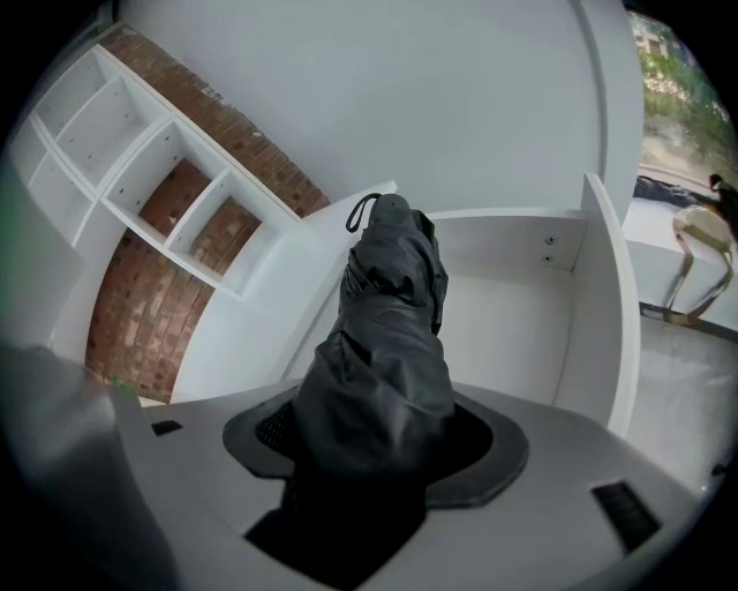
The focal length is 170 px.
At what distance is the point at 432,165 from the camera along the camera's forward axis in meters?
0.453

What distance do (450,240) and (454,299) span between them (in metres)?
0.083

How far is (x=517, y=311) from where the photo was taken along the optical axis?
6.67 inches

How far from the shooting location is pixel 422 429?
0.063 metres

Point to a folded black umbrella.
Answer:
[386, 329]

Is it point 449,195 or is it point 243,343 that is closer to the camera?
point 243,343

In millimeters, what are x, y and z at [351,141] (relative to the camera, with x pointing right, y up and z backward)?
(-69, 529, -486)

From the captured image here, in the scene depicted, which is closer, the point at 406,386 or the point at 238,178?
the point at 406,386

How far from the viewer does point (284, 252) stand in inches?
16.11

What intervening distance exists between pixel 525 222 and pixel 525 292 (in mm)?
84

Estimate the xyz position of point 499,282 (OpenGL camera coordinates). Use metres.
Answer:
(0.166, 0.016, -0.196)

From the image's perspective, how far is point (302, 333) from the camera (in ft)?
0.651

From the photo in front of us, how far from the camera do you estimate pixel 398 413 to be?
0.064 m

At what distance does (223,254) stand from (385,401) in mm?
843

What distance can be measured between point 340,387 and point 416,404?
1.38 inches

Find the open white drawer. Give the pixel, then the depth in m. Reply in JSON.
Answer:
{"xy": [525, 294], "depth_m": 0.170}

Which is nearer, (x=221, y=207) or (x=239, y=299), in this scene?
(x=239, y=299)

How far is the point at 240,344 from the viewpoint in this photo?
30.1cm

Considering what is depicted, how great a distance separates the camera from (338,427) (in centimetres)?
6.5
